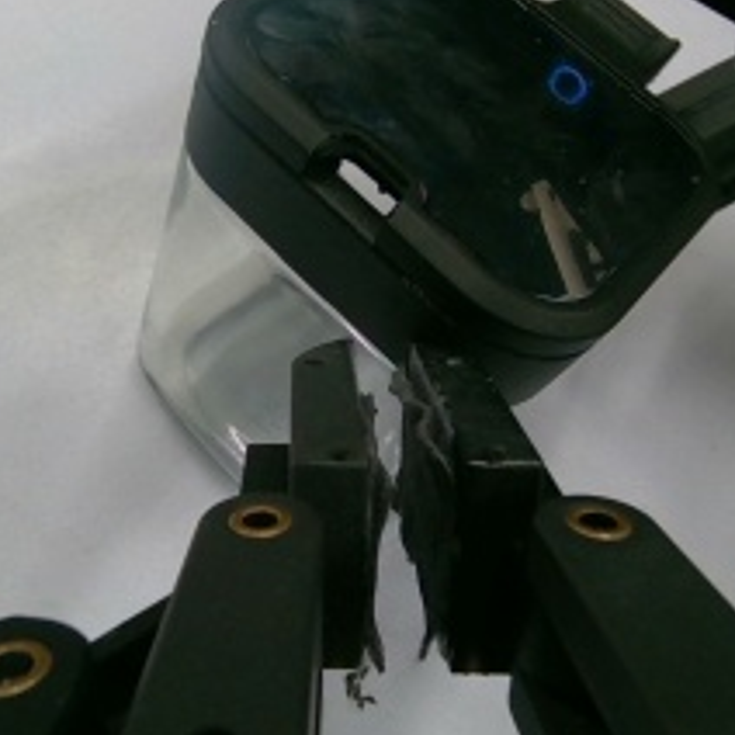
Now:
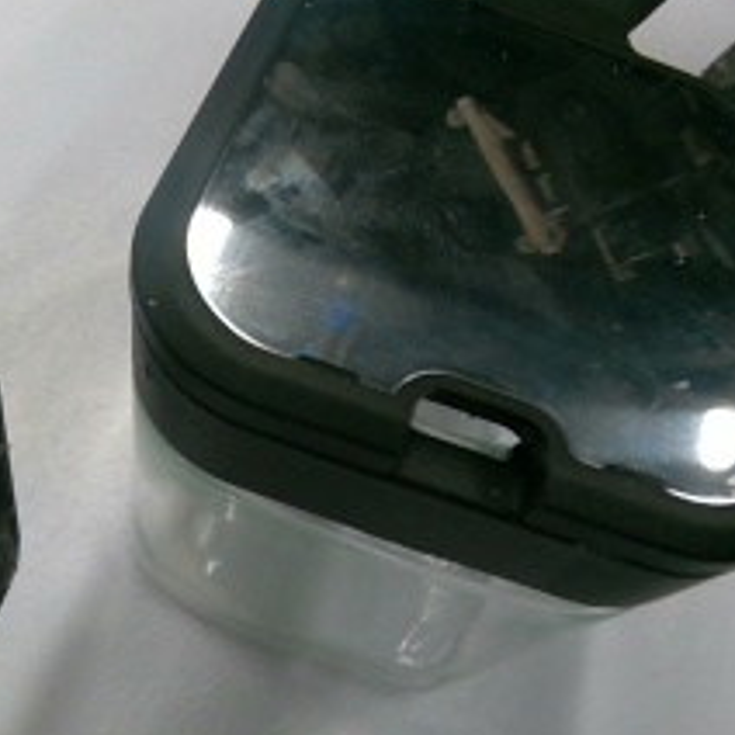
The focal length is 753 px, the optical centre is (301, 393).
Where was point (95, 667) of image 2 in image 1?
[110, 443]
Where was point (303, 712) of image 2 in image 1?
hidden
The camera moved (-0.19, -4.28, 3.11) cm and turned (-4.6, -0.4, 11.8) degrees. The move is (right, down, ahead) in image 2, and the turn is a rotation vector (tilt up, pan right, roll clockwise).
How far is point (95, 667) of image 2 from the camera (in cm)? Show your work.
Match in image 1: (110, 443)
Lens distortion: small
Without the rotation = (110, 443) rotated by (4.6, 0.4, -11.8) degrees = (124, 420)
Disparity in y = 420 - 667 = -247 px
Pixels from centre = 420 - 393 = 27 px
Depth = (focal length * move down - pixels from centre * move ahead) / disparity = (753 * (-4.28) - 27 * 3.11) / (-247) = (-3222.84 - 83.97) / (-247) = -3306.81 / (-247) = 13.4 cm
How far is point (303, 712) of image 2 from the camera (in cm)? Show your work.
Match in image 1: hidden, so can't triangulate
Depth: about 13.6 cm
